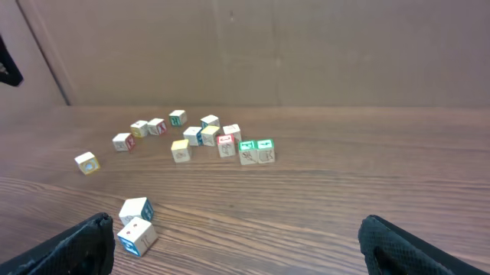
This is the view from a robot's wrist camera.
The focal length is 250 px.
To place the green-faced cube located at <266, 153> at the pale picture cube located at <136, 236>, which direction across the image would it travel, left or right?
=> Left
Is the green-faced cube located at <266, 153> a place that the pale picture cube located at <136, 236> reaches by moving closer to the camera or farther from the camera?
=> Farther
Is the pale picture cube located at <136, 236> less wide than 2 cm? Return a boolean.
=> False
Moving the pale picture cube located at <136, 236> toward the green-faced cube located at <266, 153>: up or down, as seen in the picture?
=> Up
